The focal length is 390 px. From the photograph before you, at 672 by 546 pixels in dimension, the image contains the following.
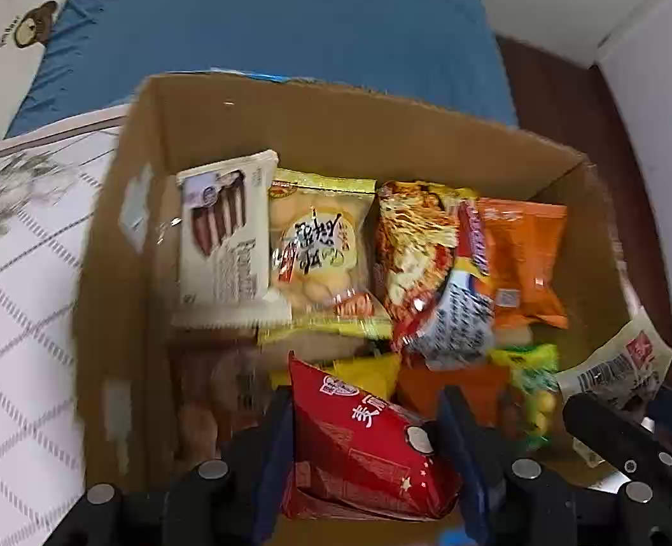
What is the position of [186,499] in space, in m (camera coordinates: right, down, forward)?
(-0.031, 0.045, 0.065)

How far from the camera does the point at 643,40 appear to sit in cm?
124.7

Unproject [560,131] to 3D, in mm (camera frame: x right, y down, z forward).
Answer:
(986, -648, 1457)

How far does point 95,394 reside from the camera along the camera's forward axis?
0.152 metres

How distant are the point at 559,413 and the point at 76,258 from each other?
0.396 m

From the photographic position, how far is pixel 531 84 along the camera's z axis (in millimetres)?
1498

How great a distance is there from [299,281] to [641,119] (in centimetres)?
208.2

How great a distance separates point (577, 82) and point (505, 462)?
2.218 metres

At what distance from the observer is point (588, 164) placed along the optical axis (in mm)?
263

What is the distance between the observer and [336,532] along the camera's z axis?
0.514 feet

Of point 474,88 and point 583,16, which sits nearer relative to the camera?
point 474,88

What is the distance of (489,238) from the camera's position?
0.301 meters

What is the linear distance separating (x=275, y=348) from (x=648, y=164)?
2.035m

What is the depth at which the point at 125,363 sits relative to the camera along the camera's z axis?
19.6cm

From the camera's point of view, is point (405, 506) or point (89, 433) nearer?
point (405, 506)

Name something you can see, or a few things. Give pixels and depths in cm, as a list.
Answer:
- noodle packet (415, 249): 27.0 cm
- red packet (364, 453): 9.5 cm
- cream packet (224, 243): 23.9 cm
- box (338, 128): 24.6 cm
- orange packet (523, 262): 28.3 cm
- yellow packet (316, 249): 25.5 cm

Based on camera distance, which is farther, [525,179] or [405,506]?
[525,179]

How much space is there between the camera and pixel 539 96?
148.8 centimetres
